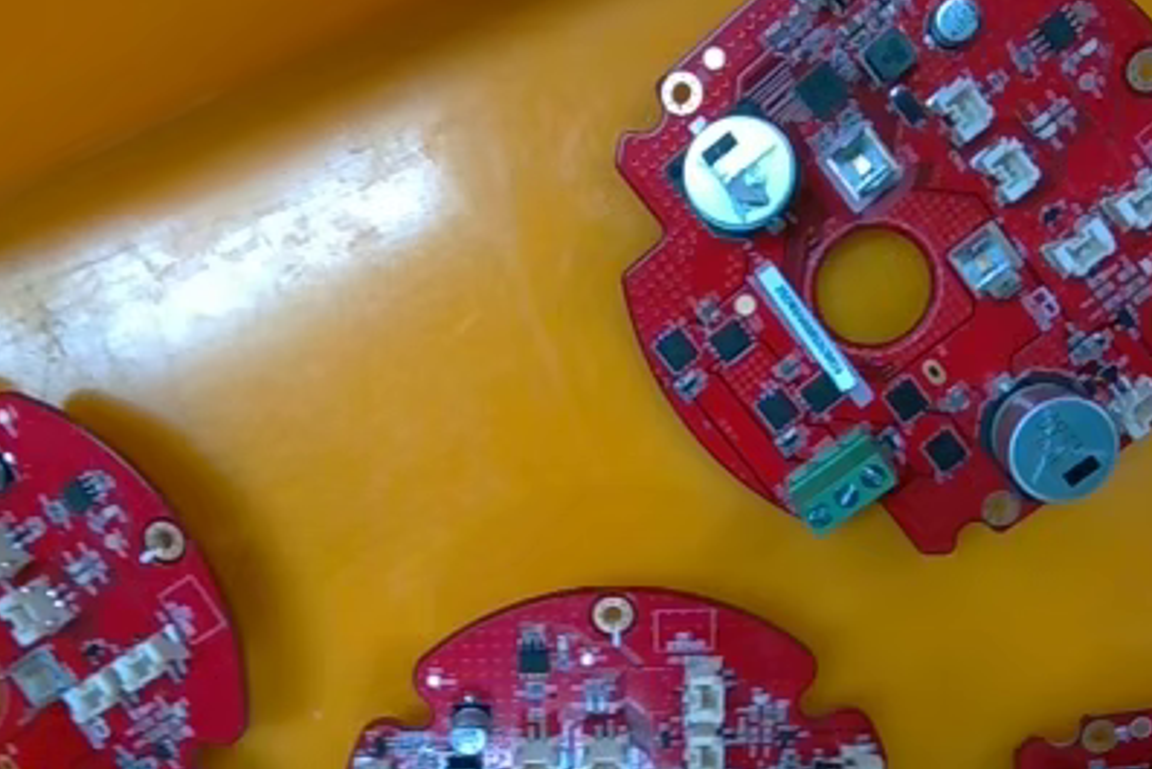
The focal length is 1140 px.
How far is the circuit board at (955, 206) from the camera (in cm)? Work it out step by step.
Physical size ~ 9.1 cm
Edge pixels: (710, 452), (1145, 17)
Apparent size = sqrt((1145 - 710)**2 + (452 - 17)**2) = 615 px
Depth = focal length * physical size / apparent size = 1140 * 9.1 / 615 = 16.9 cm
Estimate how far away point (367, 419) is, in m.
0.19
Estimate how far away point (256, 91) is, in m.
0.18
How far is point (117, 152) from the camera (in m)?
0.18
